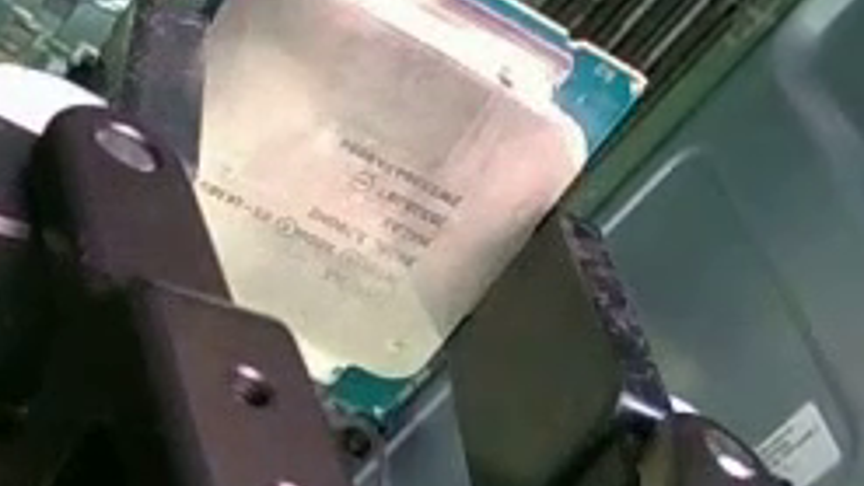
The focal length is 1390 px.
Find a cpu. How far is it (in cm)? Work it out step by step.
Pixel: (393, 197)
Edges: (200, 61), (518, 251)
Size in the image = √((518 − 200)² + (251 − 61)²) = 370 px
Actual size ≈ 4.2 cm
Depth = focal length × actual size / size in the image = 1390 × 4.2 / 370 = 15.8 cm
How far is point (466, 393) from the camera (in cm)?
15.7
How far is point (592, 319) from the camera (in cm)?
14.0
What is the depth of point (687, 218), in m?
0.31
